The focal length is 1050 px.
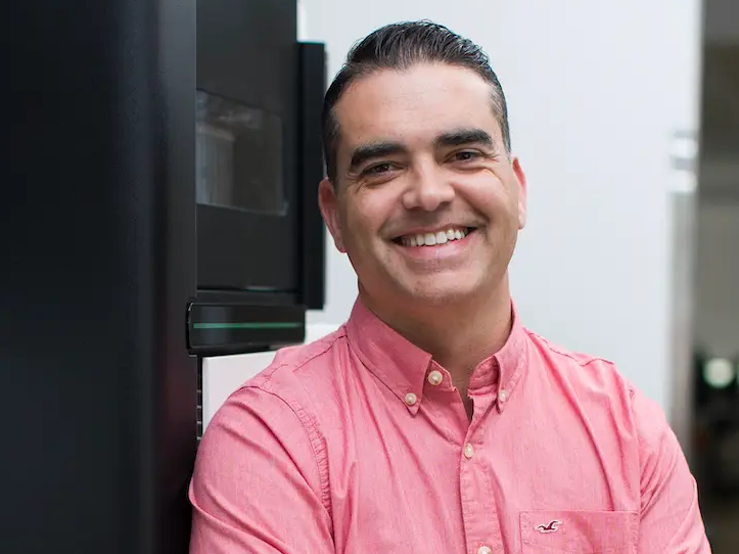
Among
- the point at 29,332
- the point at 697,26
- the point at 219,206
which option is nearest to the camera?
the point at 29,332

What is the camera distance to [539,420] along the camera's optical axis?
1180 mm

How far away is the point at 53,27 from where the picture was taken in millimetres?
1099

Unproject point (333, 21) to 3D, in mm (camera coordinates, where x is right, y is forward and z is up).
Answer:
(-91, 2668, 647)

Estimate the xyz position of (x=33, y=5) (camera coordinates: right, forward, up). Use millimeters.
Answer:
(-357, 1107, 288)

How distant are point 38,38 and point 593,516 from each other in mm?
776

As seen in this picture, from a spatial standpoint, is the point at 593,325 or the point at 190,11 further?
the point at 593,325

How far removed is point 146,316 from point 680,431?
186cm

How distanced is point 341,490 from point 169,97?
45cm

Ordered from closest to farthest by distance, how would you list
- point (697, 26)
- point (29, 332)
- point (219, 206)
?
point (29, 332), point (219, 206), point (697, 26)

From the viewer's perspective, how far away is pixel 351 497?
1091 mm

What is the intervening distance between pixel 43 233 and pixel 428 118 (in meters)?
0.42

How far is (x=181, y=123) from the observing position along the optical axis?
1141 mm

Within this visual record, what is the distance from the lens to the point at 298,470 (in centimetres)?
107

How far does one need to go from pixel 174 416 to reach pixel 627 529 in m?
0.50

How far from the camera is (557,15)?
8.43ft

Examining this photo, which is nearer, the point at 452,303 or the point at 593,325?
the point at 452,303

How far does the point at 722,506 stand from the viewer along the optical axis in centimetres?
285

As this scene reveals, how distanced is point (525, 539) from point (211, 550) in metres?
0.32

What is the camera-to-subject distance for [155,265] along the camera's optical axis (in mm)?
1092

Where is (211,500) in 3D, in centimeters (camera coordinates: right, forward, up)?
(-16, 108, -23)

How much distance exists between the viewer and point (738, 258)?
280 centimetres
